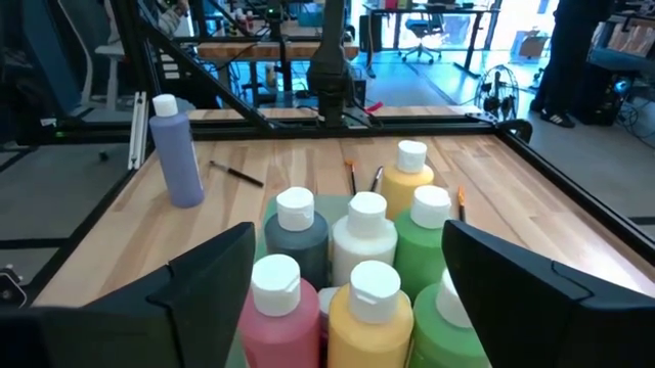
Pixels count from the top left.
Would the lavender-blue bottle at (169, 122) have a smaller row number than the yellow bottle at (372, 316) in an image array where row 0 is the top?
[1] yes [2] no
[1]

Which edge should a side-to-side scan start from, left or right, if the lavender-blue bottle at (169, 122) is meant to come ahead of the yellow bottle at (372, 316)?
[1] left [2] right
[1]

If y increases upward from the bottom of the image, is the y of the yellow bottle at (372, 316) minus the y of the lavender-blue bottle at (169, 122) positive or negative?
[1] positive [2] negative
[2]

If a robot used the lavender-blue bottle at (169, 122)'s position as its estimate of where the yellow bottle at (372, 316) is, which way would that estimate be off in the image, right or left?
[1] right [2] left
[2]

